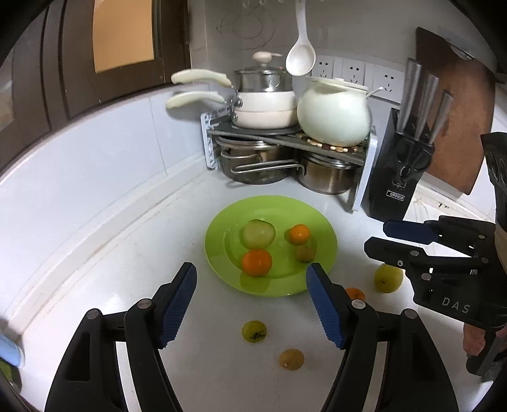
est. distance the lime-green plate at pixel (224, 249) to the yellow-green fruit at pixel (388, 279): 0.26 metres
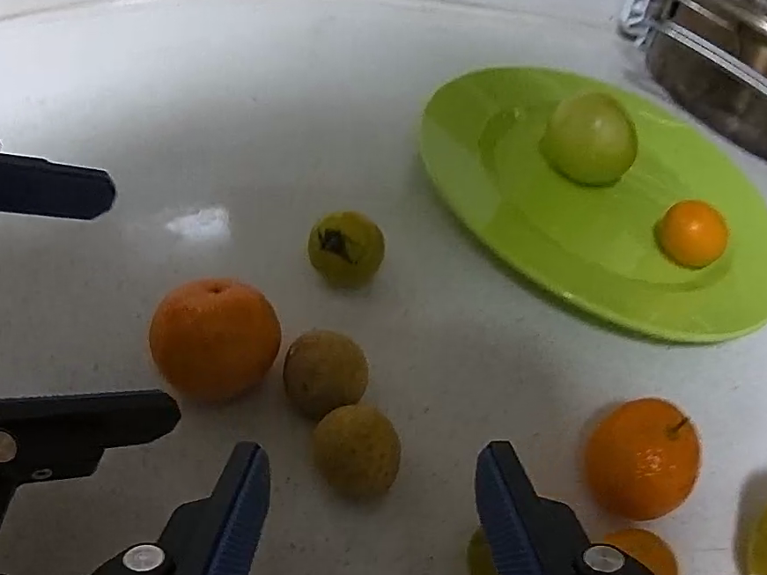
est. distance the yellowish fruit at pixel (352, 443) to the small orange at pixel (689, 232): 0.19 metres
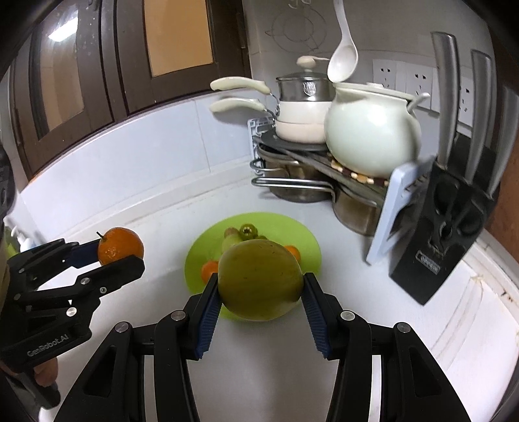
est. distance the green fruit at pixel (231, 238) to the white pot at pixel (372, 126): 0.25 metres
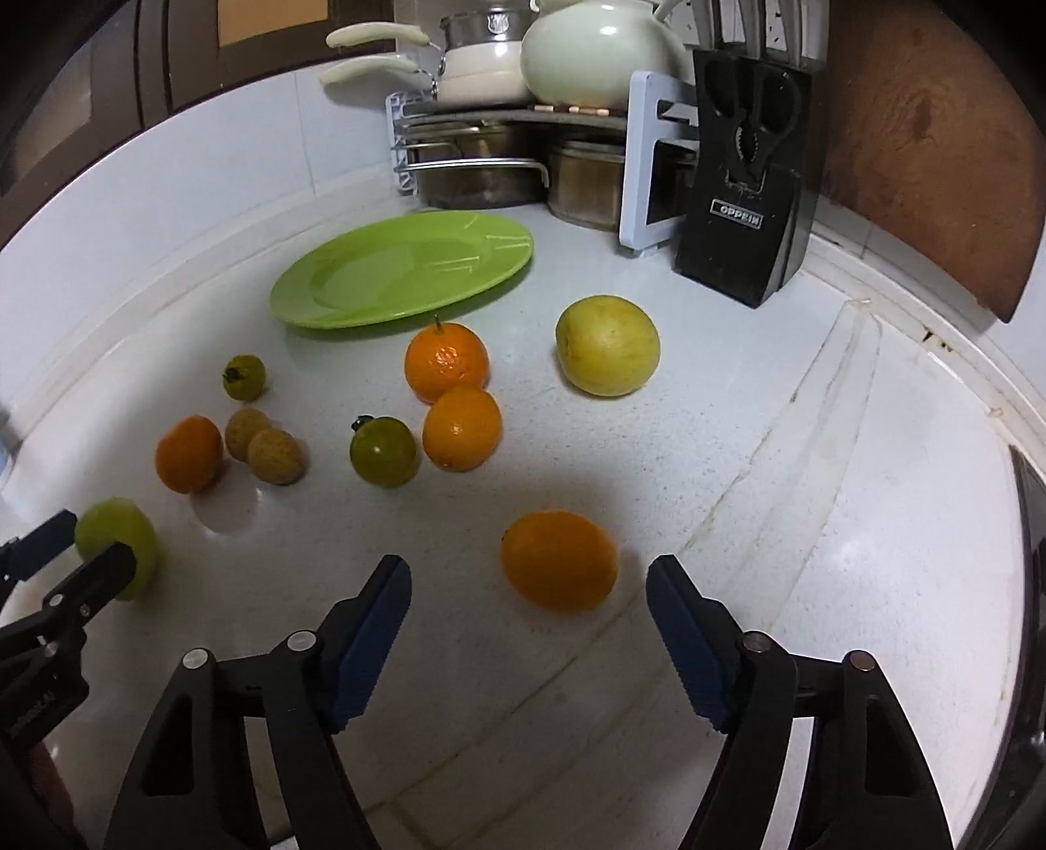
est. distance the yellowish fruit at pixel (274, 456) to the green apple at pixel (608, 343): 0.15 metres
